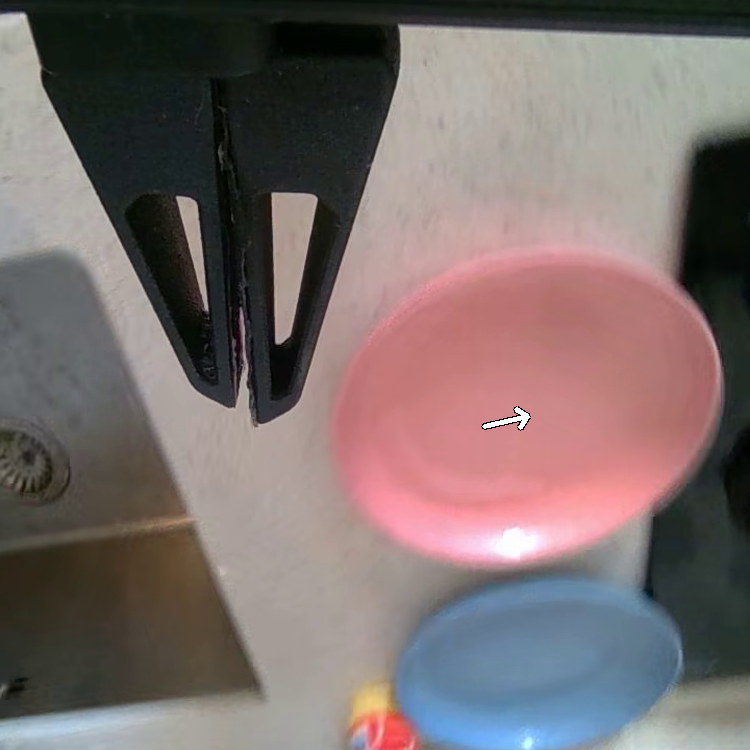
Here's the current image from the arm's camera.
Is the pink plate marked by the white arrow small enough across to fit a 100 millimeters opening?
No
